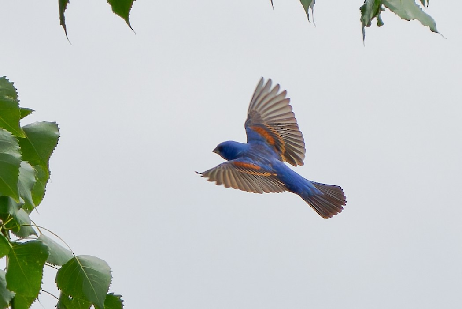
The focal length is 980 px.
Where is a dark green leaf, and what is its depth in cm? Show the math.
Location: (39, 153)
Edge pixels: (36, 205), (41, 122)
Size in the image = √((41 - 36)² + (205 - 122)²) = 83 px
True size ≈ 7.8 cm
Distance = focal length × true size / size in the image = 980 × 7.8 / 83 = 92.1 cm
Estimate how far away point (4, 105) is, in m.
0.841
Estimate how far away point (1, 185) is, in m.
0.812
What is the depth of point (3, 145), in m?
0.834
